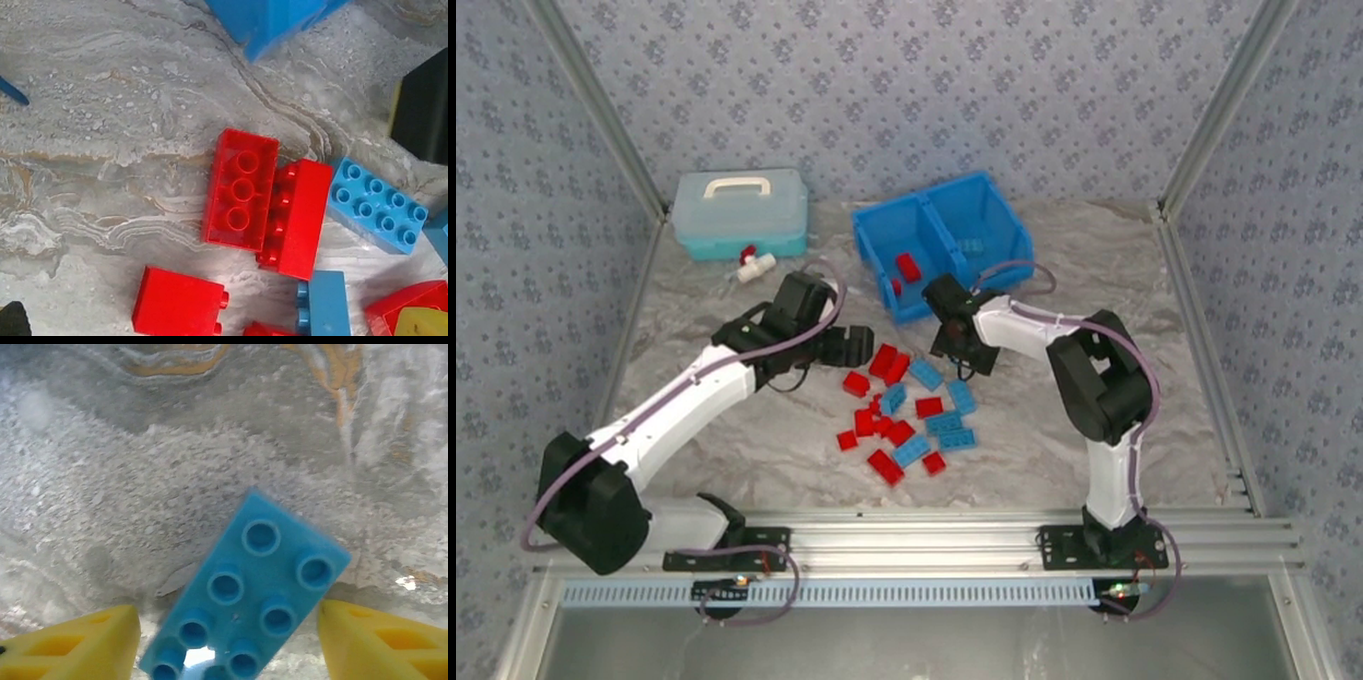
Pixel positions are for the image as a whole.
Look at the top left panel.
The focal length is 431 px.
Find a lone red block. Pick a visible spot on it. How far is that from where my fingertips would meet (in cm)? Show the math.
Where the fingertips would meet: pixel (207, 331), depth ~ 9.3 cm
Lone red block: pixel (178, 307), depth ~ 21.0 cm
Forward = object depth - fingertip depth = 21.0 - 9.3 = 11.7 cm
Right of the fingertips ~ -1.3 cm
Down from the fingertips ~ 3.2 cm
Total distance = sqrt(forward**2 + right**2 + down**2) = sqrt(11.7**2 + (-1.3)**2 + 3.2**2) = 12.2 cm
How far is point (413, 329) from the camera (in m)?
0.084
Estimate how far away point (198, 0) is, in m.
0.273
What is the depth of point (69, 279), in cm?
23.0
